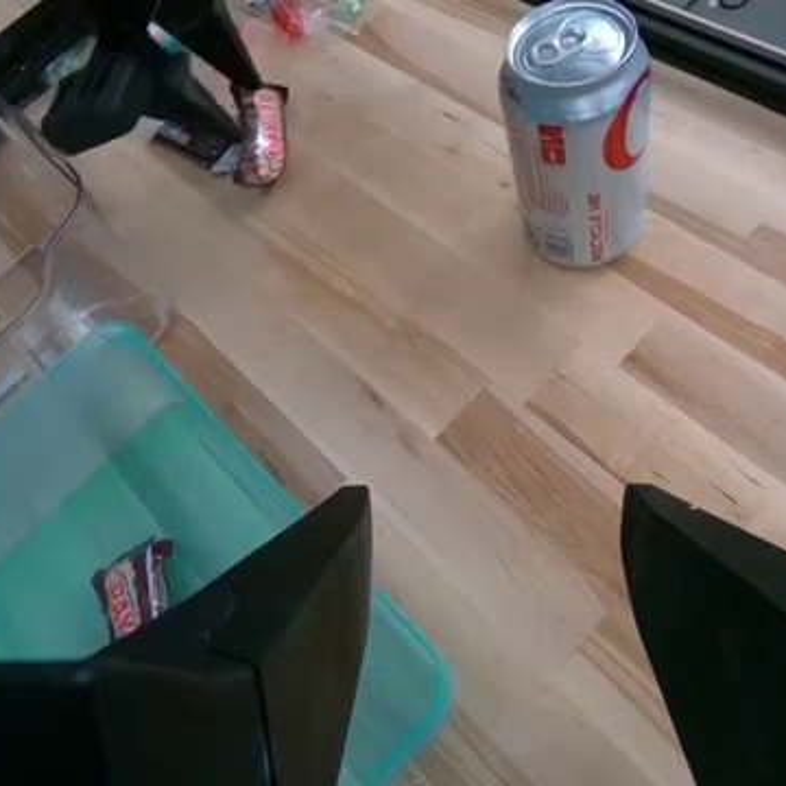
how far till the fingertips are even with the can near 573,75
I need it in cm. 21.8
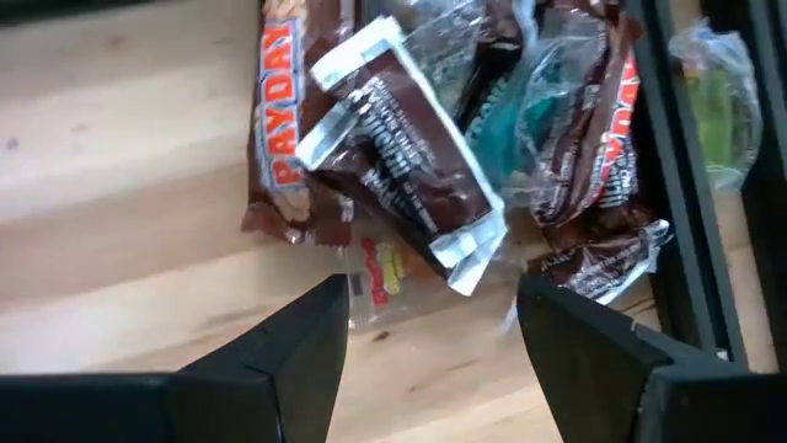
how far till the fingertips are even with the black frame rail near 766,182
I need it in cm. 7.6
